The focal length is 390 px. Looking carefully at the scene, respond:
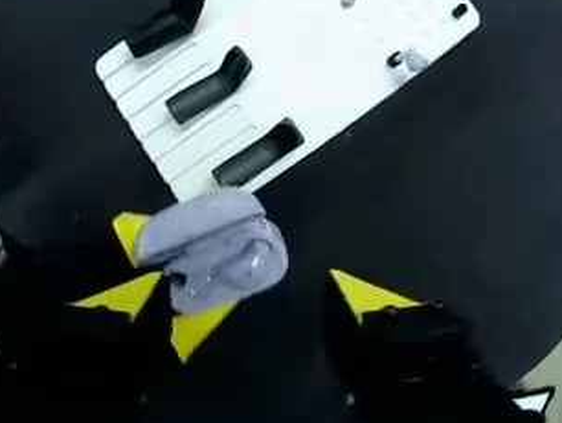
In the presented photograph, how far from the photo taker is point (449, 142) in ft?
0.966

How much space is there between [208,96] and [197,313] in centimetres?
16.5

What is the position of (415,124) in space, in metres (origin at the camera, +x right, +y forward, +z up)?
(0.108, 0.291, 0.066)

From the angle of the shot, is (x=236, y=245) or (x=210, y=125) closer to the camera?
(x=236, y=245)

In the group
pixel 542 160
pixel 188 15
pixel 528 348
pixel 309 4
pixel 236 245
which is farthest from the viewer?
pixel 528 348

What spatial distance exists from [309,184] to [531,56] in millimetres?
245

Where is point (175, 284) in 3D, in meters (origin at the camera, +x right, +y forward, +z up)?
(-0.039, 0.143, -0.029)

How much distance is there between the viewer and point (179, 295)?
143 mm

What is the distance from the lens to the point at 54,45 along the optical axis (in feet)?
0.892

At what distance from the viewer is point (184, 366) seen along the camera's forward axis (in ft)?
1.009

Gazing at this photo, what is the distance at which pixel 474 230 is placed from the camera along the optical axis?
0.305m

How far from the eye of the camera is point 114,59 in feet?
0.888

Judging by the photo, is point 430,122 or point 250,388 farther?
point 250,388

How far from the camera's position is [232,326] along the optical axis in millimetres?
305

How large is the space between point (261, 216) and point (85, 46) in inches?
9.86

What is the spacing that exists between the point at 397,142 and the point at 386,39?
0.270ft

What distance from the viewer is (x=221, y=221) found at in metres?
0.126

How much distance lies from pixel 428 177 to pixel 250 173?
14.3cm

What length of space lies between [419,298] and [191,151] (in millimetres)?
220

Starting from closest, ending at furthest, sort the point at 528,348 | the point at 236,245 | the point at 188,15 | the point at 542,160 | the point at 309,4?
the point at 236,245
the point at 188,15
the point at 309,4
the point at 542,160
the point at 528,348

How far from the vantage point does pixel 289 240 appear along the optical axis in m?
0.299

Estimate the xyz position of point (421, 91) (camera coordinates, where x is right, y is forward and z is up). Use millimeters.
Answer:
(114, 288, 93)

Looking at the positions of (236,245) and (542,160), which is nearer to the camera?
(236,245)
